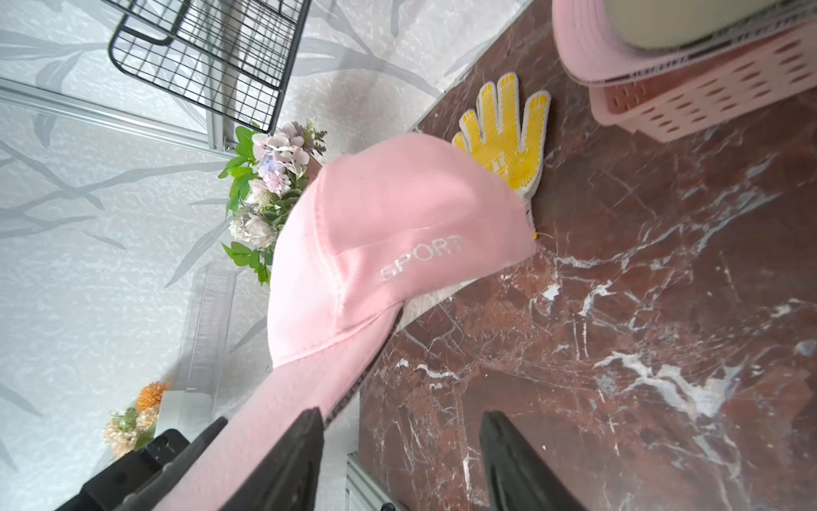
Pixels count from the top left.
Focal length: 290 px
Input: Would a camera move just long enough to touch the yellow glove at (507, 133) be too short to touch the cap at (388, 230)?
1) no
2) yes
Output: 1
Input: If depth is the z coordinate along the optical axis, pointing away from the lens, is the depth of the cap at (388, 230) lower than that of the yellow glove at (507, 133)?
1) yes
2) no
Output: 1
